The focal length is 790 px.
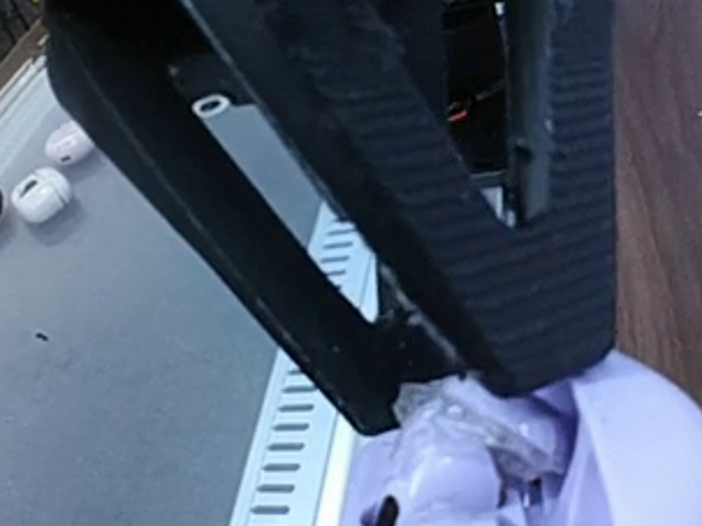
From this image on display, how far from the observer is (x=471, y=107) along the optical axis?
481 mm

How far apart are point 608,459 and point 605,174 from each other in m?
0.03

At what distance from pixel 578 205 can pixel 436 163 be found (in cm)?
1.6

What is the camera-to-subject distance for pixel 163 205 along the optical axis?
106 millimetres

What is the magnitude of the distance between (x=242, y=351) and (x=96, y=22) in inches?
12.17

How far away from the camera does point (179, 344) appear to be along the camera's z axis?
424 mm

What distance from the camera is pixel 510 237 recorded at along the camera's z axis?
0.232ft

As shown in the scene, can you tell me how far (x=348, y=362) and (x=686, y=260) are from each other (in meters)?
0.30

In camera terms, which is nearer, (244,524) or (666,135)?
(244,524)

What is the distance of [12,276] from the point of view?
0.53 meters

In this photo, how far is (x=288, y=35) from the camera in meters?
0.06

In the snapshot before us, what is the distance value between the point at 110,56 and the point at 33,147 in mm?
617

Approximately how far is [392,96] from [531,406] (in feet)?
0.11

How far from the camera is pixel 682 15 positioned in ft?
1.71

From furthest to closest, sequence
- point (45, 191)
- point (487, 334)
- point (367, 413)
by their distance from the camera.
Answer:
point (45, 191) → point (367, 413) → point (487, 334)

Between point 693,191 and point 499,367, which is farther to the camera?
point 693,191

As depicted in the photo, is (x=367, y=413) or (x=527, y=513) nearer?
(x=527, y=513)

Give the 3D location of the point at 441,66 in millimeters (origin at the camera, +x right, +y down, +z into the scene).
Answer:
(15, -32, 126)

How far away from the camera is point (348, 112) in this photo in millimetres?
65

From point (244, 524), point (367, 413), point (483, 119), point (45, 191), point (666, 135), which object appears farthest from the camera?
point (45, 191)

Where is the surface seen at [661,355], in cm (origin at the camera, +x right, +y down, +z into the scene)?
(13.5, 4.2, 32.5)

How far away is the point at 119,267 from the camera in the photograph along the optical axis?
49.3 cm

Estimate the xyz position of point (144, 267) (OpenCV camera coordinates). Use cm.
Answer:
(-13.0, 0.4, 48.5)
